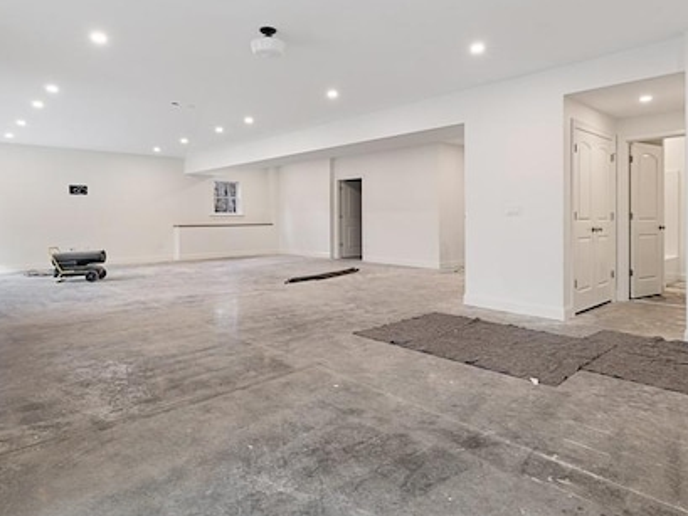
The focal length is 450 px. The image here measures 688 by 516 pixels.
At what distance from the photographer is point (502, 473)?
2.11 m

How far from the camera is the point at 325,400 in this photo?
114 inches

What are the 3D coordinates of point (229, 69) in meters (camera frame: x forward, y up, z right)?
(4.74, 2.07, -1.25)

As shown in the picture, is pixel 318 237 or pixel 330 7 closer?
pixel 330 7

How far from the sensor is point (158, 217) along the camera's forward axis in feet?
37.8

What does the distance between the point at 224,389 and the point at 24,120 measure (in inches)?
266

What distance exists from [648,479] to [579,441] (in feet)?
1.16

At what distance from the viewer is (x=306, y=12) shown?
3365 millimetres

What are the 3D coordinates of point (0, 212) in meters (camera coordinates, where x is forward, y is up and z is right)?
(9.41, 0.99, -7.22)

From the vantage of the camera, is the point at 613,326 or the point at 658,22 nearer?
the point at 658,22

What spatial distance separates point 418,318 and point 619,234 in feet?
10.3

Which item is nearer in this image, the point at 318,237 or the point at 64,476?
the point at 64,476

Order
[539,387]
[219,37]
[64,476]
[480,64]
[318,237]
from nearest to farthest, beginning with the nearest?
[64,476]
[539,387]
[219,37]
[480,64]
[318,237]

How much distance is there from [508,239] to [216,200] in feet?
30.4

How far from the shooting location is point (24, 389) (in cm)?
310

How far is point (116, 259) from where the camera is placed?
10962 millimetres

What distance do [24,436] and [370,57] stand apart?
4.05 metres

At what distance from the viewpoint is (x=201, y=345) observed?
4.09 meters

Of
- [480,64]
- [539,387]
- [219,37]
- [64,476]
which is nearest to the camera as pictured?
[64,476]

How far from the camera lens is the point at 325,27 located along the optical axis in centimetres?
365

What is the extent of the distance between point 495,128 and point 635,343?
2.71m

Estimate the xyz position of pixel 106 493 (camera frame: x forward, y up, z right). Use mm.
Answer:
(1966, -967, -985)

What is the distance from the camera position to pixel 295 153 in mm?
8425
